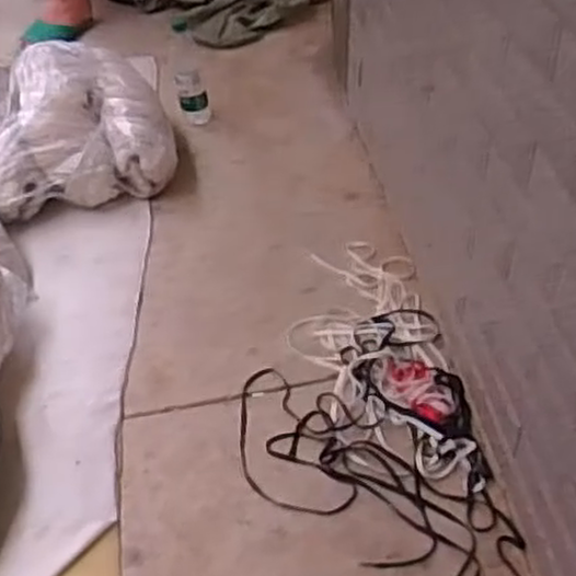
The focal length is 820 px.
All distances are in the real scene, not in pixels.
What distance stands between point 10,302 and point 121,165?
40.5 centimetres

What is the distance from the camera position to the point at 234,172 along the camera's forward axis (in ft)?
6.056

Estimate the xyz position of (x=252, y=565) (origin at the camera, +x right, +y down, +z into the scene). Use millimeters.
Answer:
(-47, 368, 1065)

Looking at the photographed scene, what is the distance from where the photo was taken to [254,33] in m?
2.264

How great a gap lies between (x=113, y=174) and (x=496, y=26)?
2.938 ft

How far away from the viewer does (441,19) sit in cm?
122.2

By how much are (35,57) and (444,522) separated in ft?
4.213

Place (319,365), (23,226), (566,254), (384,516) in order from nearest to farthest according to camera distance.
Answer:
(566,254)
(384,516)
(319,365)
(23,226)

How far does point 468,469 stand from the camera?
1168 millimetres

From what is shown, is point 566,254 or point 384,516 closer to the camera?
point 566,254

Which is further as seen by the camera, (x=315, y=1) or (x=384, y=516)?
(x=315, y=1)

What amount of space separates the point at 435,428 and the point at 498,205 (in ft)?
1.173

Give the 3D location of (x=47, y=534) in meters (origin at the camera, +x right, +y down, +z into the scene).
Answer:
(-0.330, 0.340, 1.124)

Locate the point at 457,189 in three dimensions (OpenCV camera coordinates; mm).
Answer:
(250, -143, 1212)

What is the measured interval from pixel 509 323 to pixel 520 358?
5.0 centimetres

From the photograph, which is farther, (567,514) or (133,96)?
(133,96)

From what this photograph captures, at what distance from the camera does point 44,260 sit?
1589mm

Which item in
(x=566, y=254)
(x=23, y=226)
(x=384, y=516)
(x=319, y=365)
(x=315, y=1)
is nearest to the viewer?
(x=566, y=254)

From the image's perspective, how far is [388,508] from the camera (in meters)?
1.129

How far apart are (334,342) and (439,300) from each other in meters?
0.190

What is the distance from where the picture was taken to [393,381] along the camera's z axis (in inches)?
50.93

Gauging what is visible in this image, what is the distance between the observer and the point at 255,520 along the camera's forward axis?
3.674ft

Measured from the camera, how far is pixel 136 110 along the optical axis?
1.699m
